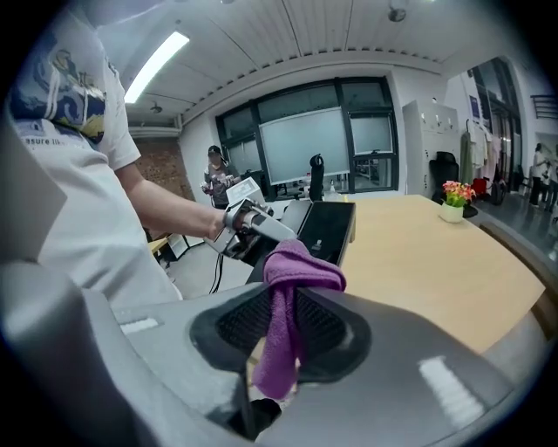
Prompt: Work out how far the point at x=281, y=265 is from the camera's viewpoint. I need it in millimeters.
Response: About 104 mm.

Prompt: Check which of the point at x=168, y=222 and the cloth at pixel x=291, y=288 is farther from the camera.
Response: The more distant is the point at x=168, y=222.

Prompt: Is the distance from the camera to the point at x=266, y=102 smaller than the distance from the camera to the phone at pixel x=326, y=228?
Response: no

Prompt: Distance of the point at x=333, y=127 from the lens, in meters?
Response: I'd say 1.88 m.

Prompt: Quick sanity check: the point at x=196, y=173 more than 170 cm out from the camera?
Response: yes

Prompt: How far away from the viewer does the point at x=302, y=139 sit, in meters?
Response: About 2.10 m from the camera.

